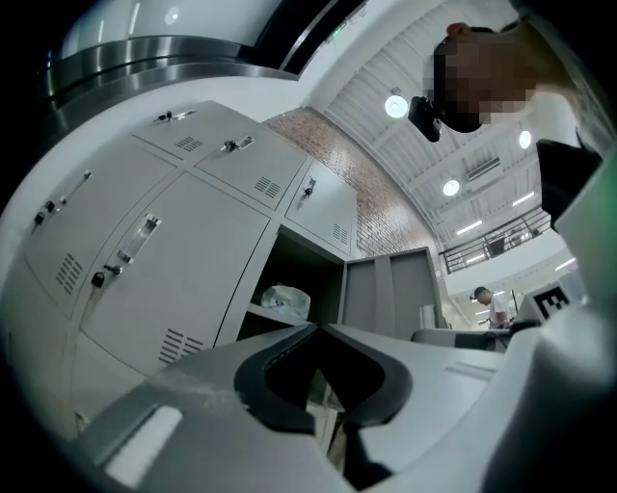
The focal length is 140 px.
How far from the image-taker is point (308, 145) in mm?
1516

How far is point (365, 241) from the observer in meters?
1.33

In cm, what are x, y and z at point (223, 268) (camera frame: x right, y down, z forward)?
(-17.3, 4.0, 26.2)

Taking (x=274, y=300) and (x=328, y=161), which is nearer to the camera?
(x=274, y=300)

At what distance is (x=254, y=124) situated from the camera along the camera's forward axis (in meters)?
0.50

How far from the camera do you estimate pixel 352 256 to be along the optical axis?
493 mm

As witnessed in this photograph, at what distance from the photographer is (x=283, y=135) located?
1349 millimetres

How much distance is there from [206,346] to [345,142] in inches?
129.14

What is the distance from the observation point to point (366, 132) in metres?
2.83

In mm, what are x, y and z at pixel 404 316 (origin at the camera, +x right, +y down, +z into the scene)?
(213, 156, 279)

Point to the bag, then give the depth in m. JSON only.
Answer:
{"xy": [286, 302], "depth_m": 0.387}

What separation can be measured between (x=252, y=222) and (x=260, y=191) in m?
0.11

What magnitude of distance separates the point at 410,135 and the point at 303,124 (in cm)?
283.5

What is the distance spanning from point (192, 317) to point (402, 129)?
14.732ft

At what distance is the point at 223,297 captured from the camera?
0.24m

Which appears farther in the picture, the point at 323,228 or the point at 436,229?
the point at 436,229

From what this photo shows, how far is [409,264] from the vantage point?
341mm

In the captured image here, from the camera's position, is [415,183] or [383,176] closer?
[383,176]
